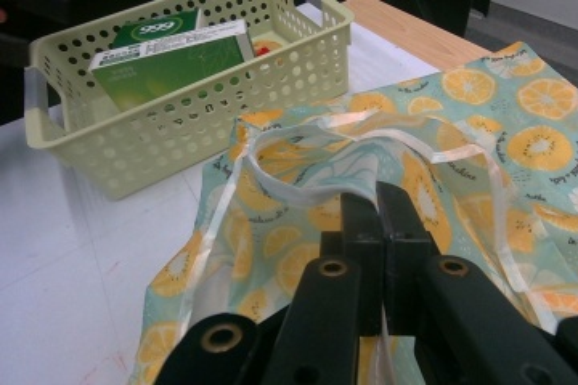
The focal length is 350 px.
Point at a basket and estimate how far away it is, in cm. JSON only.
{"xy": [129, 148], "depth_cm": 29.8}
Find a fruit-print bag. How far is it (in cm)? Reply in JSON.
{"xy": [545, 201], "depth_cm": 27.3}
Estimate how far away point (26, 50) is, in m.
0.281
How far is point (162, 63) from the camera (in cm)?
30.8
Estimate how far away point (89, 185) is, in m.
0.347
